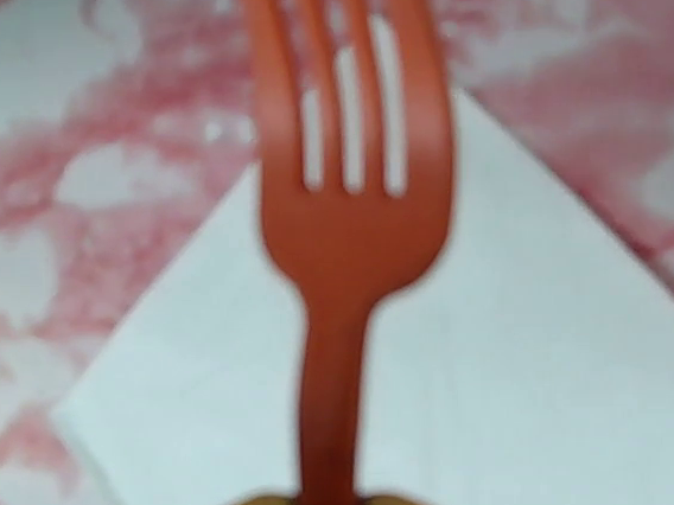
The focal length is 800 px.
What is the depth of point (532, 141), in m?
0.224
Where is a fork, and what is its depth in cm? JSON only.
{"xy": [347, 247], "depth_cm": 8.3}
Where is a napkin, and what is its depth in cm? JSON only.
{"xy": [547, 398], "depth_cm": 21.2}
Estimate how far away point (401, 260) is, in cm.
8.1
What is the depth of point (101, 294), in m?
0.285
